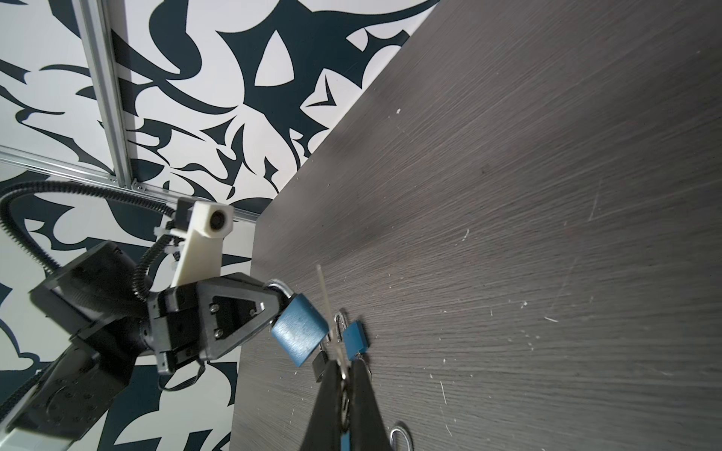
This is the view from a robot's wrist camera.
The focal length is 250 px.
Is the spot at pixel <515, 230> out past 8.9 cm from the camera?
Yes.
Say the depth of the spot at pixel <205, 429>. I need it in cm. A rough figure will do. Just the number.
74
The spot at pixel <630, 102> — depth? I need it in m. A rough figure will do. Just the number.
0.17
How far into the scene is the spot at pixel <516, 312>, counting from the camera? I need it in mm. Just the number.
195
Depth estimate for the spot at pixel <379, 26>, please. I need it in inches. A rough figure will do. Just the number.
16
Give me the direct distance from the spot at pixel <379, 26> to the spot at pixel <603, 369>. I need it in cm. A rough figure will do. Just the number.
47
